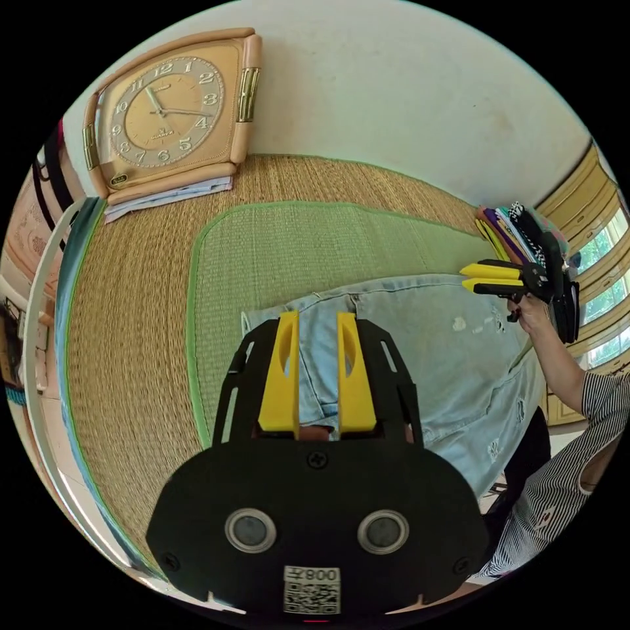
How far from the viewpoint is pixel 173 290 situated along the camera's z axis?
0.227m

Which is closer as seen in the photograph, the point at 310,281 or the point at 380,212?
the point at 310,281

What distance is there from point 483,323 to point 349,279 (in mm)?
399

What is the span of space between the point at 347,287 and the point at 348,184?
34.6 centimetres

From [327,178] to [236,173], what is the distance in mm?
224

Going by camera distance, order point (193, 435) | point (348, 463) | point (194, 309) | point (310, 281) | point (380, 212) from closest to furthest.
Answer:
point (348, 463) → point (193, 435) → point (194, 309) → point (310, 281) → point (380, 212)

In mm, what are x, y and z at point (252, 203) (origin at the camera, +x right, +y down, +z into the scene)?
(-133, -230, 311)

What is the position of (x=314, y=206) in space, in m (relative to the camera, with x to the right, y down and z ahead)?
(-0.011, -0.237, 0.345)

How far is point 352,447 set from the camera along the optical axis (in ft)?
0.165

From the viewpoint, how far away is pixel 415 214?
0.451m

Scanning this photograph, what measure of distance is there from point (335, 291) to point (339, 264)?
8.0cm

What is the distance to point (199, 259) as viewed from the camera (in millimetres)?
253

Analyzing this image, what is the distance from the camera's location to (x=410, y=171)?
524mm

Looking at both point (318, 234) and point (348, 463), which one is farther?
point (318, 234)

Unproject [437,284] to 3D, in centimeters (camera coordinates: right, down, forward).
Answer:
(25.6, -7.7, 35.1)

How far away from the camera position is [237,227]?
28.7 centimetres

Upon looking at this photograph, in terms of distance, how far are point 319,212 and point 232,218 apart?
17.3 centimetres

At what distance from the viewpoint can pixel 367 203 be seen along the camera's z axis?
39.7cm

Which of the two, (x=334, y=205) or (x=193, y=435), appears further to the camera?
(x=334, y=205)

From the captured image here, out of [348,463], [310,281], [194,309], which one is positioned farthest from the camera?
[310,281]

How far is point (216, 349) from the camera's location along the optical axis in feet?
0.731

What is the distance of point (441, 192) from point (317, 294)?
33.56 inches

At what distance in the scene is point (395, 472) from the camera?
0.139 feet
